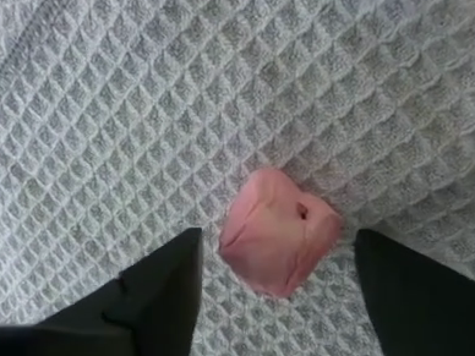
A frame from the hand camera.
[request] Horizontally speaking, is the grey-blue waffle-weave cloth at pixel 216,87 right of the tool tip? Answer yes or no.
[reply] No.
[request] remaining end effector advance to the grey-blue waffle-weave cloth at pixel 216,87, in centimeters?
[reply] 1
